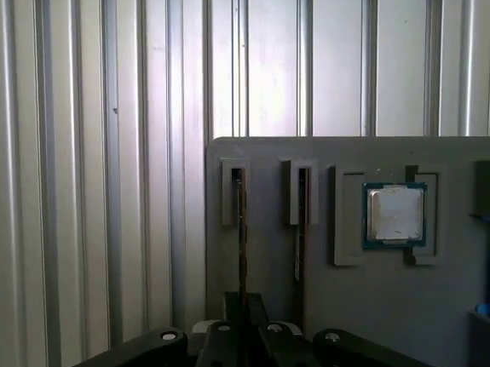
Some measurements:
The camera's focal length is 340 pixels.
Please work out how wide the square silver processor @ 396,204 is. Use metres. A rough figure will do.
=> roughly 0.03 metres
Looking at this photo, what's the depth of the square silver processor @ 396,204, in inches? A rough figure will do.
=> The depth is 7 inches.
